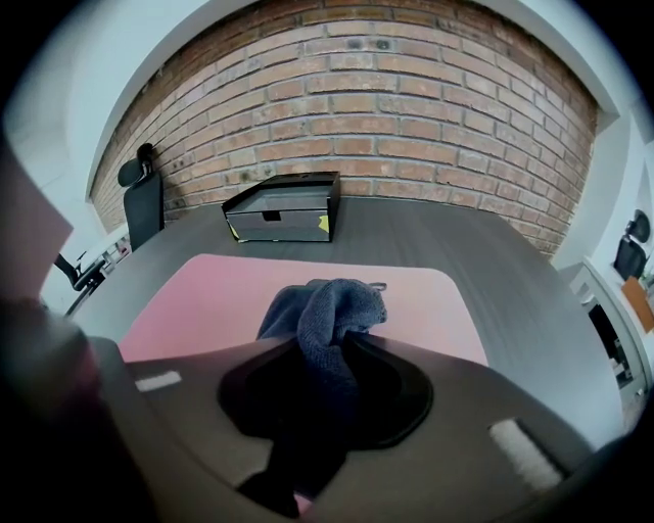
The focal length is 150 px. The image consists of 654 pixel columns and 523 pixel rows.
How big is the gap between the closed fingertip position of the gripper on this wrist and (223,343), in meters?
0.109

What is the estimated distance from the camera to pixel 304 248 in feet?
0.830

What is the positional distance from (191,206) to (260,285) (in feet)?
2.460

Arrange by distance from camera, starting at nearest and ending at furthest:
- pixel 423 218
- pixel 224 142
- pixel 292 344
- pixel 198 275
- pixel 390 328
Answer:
pixel 292 344 → pixel 390 328 → pixel 198 275 → pixel 423 218 → pixel 224 142

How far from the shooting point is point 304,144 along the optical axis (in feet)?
1.282

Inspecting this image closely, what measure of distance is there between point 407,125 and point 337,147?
200 mm

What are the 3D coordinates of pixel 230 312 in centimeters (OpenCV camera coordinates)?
(-11.3, 6.9, 16.0)

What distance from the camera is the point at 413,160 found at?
0.361 meters

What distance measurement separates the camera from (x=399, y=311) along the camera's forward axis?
15.1 cm

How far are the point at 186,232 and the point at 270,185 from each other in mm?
289

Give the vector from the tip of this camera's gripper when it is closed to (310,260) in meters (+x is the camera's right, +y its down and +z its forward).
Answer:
(-0.016, -0.043, 0.121)

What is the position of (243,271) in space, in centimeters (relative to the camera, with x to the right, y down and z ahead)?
(-12.4, 2.6, 21.6)

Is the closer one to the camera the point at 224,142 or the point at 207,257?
the point at 207,257

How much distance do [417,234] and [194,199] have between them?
870 mm

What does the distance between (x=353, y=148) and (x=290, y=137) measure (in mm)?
185

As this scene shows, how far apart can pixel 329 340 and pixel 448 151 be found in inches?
21.02

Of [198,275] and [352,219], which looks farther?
[352,219]

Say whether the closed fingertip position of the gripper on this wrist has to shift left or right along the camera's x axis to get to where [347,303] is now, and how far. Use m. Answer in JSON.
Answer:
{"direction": "right", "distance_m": 0.023}

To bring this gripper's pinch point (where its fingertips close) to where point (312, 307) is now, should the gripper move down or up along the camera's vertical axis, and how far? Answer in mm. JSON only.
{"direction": "up", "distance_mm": 18}

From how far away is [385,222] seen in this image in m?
0.312

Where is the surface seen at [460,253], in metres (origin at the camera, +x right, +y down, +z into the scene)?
(0.231, -0.001, 0.216)

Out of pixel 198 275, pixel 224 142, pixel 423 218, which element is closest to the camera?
pixel 198 275

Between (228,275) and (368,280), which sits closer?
(368,280)

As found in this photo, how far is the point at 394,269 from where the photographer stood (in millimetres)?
200

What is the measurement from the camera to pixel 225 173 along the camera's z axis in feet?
1.566

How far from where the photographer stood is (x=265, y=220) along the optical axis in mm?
252

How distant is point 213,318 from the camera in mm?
152
